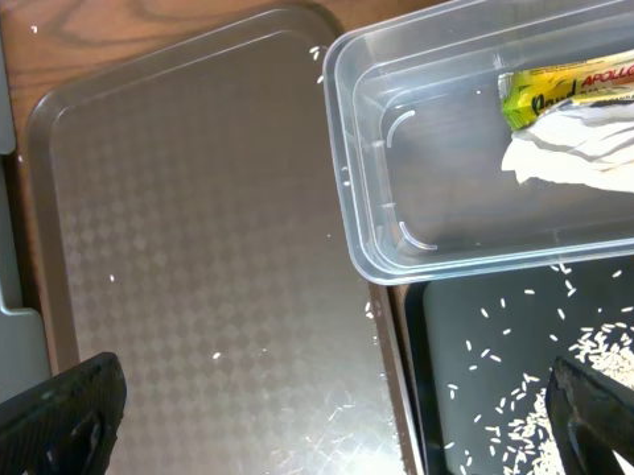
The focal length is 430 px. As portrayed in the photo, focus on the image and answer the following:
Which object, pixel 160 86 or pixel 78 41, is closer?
pixel 160 86

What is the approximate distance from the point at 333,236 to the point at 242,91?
140mm

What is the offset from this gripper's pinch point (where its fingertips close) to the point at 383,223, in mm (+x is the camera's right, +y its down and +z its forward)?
(44, -44, 203)

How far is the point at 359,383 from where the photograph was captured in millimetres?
316

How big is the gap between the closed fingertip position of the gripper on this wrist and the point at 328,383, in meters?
0.240

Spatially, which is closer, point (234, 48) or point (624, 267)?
point (624, 267)

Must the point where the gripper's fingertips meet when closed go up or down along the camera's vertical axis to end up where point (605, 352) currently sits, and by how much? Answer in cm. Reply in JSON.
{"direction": "down", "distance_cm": 4.0}

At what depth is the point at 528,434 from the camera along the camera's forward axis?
282mm

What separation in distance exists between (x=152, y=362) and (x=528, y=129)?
0.340 metres

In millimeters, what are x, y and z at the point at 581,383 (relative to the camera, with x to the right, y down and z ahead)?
(52, 28, 81)

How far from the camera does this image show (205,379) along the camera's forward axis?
354 mm

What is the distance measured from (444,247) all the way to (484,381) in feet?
0.317

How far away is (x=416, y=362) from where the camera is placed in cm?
30.2

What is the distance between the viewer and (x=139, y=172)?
375mm

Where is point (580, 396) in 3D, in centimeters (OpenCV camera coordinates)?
(5.1, 3.1, 8.1)

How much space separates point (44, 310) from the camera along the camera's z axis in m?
0.402

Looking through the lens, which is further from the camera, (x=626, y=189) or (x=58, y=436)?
(x=626, y=189)

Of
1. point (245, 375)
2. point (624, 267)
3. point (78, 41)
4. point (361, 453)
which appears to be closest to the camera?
point (624, 267)

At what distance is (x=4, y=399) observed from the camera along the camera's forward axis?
363 millimetres

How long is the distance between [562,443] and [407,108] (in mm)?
255

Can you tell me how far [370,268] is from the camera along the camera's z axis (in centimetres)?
21.2

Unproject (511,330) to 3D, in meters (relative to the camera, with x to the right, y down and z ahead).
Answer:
(0.133, 0.063, 0.287)

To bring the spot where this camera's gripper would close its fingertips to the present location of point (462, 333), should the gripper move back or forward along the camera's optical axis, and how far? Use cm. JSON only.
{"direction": "forward", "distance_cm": 20.1}

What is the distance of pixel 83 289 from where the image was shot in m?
0.389

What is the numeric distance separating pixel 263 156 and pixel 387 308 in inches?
5.98

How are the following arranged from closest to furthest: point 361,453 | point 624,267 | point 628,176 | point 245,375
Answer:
1. point 628,176
2. point 624,267
3. point 361,453
4. point 245,375
